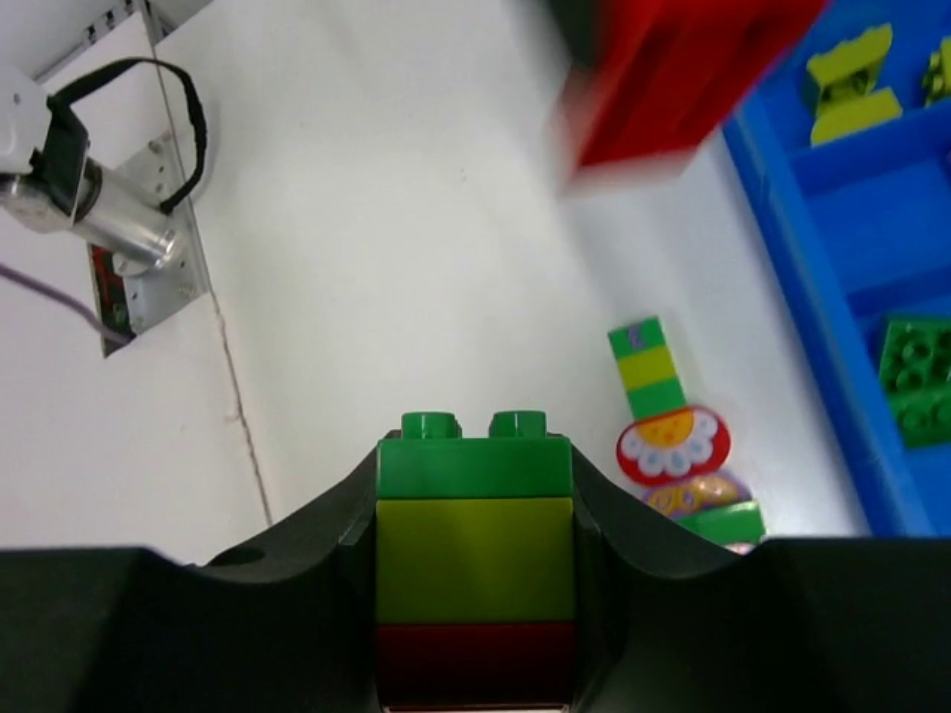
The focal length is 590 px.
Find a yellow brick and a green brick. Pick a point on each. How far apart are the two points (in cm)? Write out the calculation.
Yellow brick: at (645, 367), depth ≈ 34.4 cm
Green brick: at (456, 560), depth ≈ 9.2 cm
Gap across the image ≈ 10.2 cm
Depth gap = 34.4 - 9.2 = 25.2 cm
Total distance = √(gap across the image² + depth gap²) = √(10.2² + 25.2²) = 27.2 cm
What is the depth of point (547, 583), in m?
0.092
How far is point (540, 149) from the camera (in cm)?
43.8
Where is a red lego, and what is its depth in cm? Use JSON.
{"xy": [678, 60], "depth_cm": 9.8}
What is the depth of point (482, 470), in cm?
9.7
